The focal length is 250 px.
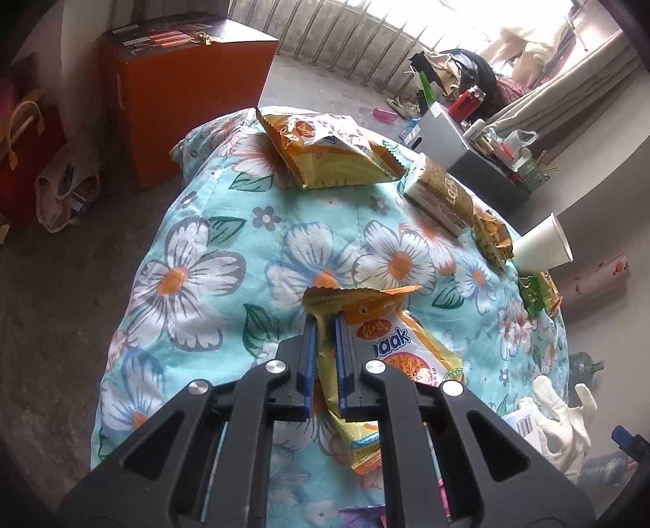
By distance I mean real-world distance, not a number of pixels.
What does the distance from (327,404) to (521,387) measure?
222mm

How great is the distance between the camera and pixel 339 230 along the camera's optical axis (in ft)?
0.52

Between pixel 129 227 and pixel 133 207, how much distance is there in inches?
2.70

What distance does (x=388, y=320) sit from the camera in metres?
0.12

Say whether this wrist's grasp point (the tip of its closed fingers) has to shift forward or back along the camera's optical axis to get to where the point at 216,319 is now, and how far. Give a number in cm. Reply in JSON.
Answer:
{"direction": "back", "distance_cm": 2.3}

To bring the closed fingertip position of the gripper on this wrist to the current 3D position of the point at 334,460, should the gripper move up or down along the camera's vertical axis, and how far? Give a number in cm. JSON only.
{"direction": "down", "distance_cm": 6.8}

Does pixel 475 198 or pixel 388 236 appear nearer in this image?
pixel 388 236

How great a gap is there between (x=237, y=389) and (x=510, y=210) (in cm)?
137.5

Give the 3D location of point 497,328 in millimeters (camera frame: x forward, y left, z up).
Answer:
(185, -158, -64)

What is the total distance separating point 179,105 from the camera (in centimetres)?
45.5

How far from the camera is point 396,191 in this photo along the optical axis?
0.672ft

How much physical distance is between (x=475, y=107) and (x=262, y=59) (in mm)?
824

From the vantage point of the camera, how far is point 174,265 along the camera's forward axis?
110 mm

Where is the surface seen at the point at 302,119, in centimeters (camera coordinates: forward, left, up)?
(17.3, 1.9, 10.9)

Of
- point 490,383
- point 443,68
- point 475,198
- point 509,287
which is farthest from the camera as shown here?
point 443,68

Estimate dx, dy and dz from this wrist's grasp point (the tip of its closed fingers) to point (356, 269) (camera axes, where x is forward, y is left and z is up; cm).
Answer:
(2.0, -1.8, 2.8)

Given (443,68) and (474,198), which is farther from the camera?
(443,68)

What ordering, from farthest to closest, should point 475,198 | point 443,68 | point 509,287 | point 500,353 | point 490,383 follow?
point 443,68
point 475,198
point 509,287
point 500,353
point 490,383

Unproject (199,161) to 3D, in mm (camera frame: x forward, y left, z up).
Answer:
(239, 143, 109)

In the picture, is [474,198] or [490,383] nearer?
[490,383]

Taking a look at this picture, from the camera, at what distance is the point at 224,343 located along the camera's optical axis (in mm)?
104

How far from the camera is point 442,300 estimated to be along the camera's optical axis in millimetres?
165

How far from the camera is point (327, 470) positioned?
0.304 ft

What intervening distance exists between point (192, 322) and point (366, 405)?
0.09 meters

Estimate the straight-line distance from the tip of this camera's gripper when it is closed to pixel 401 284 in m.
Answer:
0.06

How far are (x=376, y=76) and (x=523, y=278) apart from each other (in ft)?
6.58

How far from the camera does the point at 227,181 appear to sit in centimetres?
14.5
